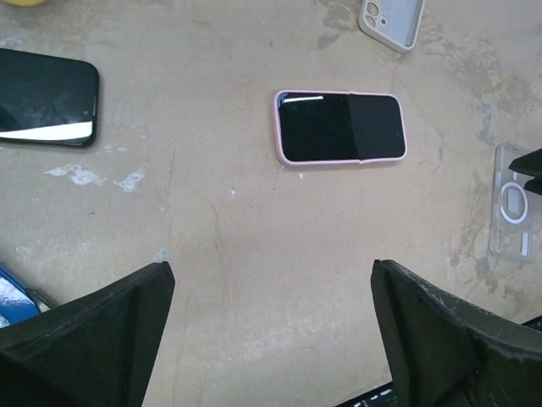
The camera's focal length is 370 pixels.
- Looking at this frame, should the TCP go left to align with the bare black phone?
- Yes
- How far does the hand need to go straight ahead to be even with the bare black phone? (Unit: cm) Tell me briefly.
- Something like 16.3cm.
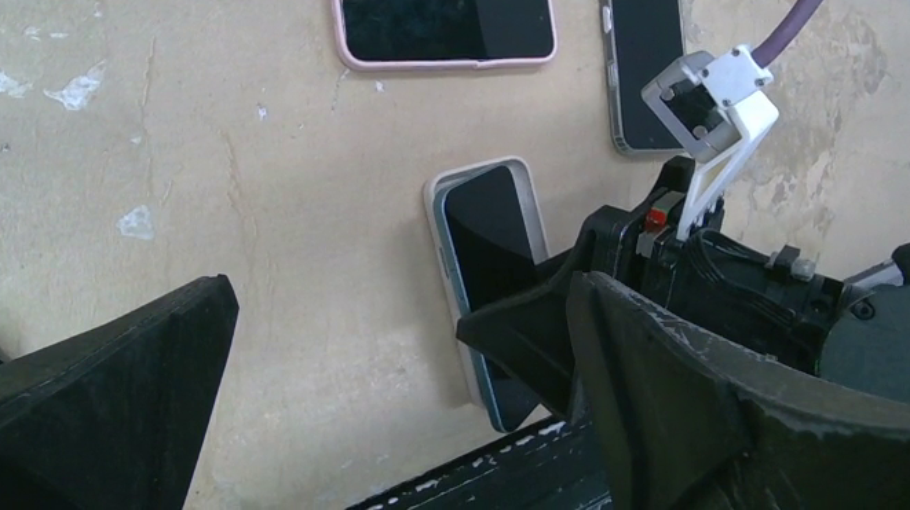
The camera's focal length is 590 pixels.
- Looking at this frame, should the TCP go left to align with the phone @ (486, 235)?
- No
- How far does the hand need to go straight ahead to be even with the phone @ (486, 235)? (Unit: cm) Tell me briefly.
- Something like 14.2cm.
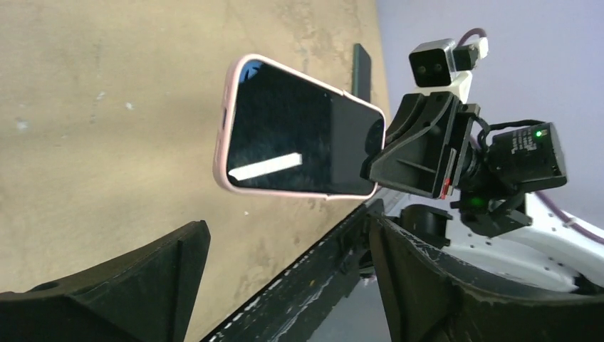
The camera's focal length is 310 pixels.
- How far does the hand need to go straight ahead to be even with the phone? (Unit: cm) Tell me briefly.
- Something like 6.0cm.
